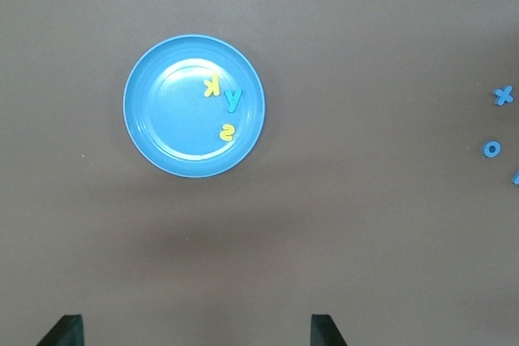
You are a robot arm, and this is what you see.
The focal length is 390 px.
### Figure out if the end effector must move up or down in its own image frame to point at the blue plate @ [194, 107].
Up

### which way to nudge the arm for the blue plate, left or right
Left

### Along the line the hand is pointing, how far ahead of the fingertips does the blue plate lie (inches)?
15.8 in

